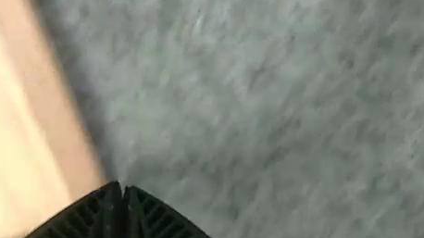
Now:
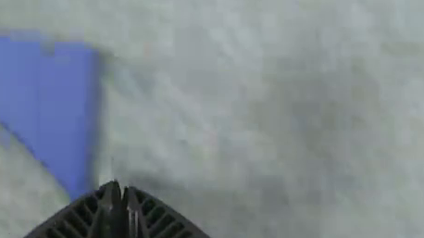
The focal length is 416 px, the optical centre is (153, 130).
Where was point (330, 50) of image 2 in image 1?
out of view
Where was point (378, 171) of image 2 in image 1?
out of view
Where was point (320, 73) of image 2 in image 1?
out of view
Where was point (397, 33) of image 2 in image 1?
out of view
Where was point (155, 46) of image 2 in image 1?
out of view
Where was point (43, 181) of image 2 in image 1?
out of view
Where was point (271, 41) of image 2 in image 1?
out of view
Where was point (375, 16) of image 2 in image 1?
out of view
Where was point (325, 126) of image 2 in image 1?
out of view
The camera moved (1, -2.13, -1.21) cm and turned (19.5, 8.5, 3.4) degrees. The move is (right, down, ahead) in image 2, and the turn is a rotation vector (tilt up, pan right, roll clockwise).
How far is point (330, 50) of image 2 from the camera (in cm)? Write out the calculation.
Match in image 1: out of view, so can't triangulate
Estimated depth ≈ 15.5 cm
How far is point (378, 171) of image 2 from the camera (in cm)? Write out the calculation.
Match in image 1: out of view, so can't triangulate
Estimated depth ≈ 15.7 cm
